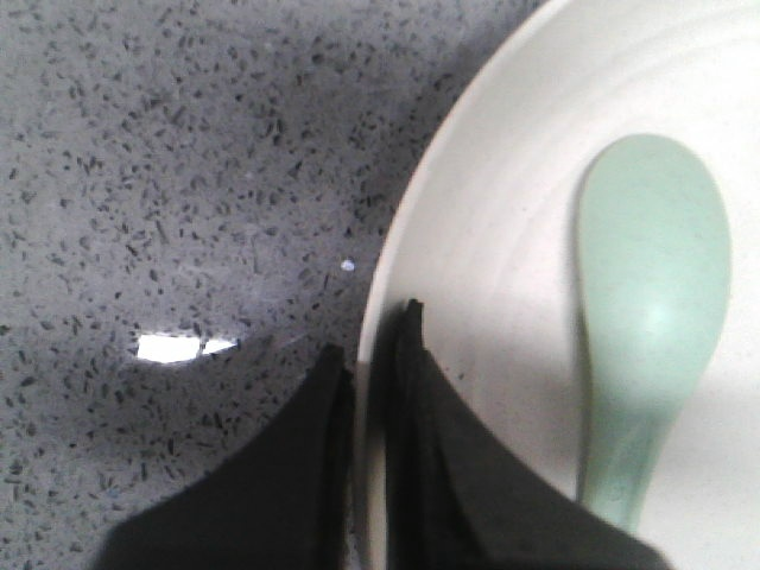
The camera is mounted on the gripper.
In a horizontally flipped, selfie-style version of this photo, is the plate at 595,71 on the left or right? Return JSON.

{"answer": "left"}

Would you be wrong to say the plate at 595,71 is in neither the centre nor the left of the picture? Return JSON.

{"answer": "no"}

